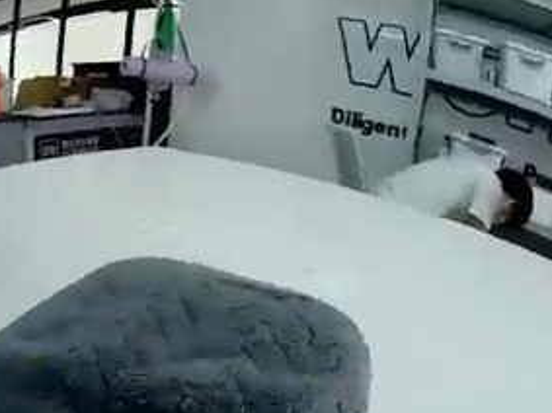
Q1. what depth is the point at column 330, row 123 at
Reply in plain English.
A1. It's roughly 2.68 m from the lens.

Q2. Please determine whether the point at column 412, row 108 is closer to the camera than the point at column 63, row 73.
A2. Yes

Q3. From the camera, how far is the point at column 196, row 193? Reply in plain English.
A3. Close to 0.72 m.

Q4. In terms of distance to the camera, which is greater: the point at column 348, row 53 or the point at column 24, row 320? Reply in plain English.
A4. Farther: the point at column 348, row 53

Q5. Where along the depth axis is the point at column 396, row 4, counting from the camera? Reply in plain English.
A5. The depth is 2.38 m.

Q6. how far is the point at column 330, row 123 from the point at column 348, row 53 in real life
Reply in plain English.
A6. My estimate is 0.49 m.

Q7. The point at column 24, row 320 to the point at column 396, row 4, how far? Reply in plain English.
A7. I'd say 2.77 m.

